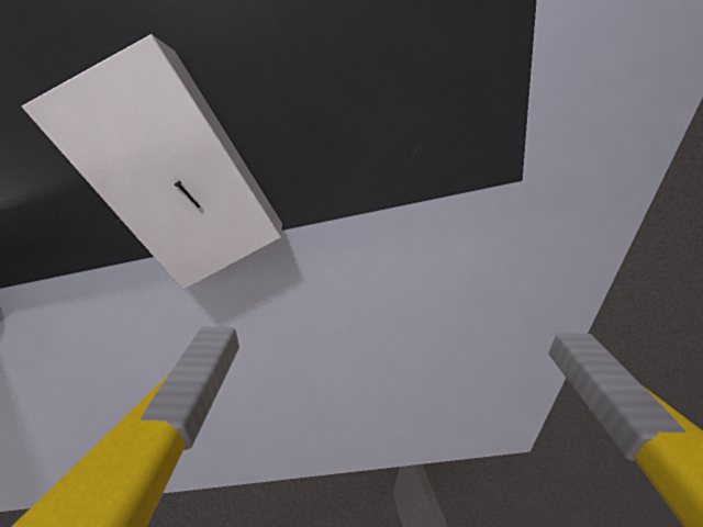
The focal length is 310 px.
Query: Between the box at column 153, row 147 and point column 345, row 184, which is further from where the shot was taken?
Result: point column 345, row 184
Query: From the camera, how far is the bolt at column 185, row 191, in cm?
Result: 20.7
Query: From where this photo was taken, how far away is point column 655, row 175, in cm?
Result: 33.0
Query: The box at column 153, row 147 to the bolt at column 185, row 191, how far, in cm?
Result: 3.1
